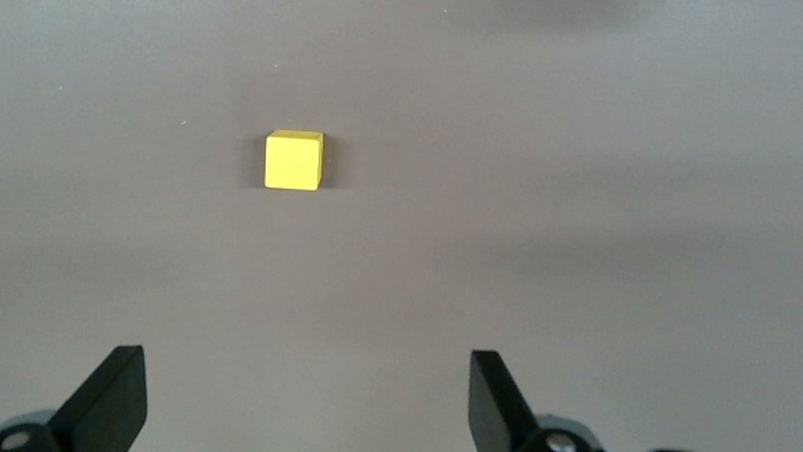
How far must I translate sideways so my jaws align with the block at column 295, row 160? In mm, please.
Left by 36 mm.
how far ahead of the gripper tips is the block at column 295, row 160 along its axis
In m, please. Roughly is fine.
Approximately 0.36 m.
